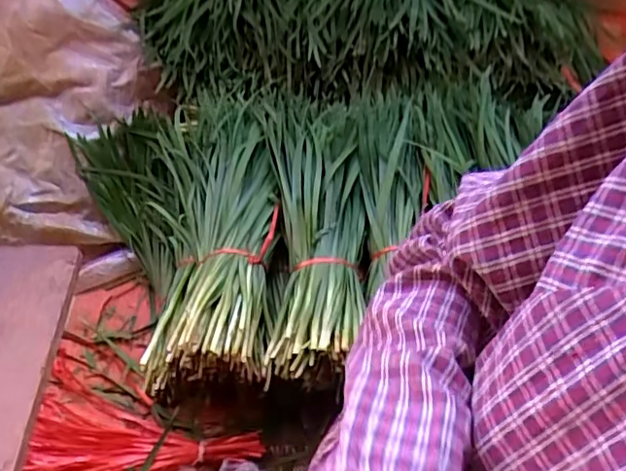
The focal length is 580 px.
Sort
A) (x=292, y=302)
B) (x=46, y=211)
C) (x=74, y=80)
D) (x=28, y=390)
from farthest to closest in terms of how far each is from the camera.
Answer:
(x=74, y=80), (x=46, y=211), (x=292, y=302), (x=28, y=390)

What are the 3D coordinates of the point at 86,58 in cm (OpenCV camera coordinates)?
(-48.3, -37.7, 123.2)

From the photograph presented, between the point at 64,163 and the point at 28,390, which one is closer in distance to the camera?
the point at 28,390

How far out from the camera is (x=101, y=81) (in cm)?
119.8

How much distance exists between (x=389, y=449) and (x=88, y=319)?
2.687 feet

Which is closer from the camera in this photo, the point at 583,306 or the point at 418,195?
the point at 583,306

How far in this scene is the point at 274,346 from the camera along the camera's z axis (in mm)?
669

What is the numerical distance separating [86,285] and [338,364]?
0.542m

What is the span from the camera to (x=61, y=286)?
49.8cm

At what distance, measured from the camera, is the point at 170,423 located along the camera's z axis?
0.794 meters

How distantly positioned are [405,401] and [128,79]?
1.107 metres

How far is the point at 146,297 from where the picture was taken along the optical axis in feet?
3.226

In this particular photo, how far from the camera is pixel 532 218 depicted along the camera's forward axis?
276 mm

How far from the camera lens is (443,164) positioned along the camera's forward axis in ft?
2.609

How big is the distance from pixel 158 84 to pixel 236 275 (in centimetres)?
69.7

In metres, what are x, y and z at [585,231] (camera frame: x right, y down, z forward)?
(0.107, -0.002, 0.227)

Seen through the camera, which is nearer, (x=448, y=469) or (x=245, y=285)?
(x=448, y=469)

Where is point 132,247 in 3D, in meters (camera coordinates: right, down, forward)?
(-0.322, 0.022, 1.029)

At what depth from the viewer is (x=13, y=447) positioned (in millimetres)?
391

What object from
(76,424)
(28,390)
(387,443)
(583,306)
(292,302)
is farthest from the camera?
(76,424)

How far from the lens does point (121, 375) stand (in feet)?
2.840

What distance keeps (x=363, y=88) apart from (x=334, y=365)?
1.262ft

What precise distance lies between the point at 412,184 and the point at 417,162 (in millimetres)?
32
